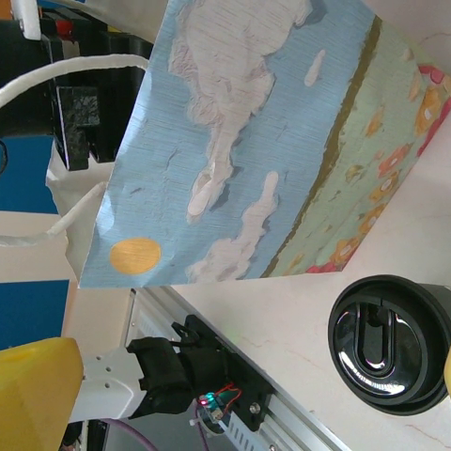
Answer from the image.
Measured at the fingertips, my distance to the lid at column 387, row 338 is 15.8 cm.
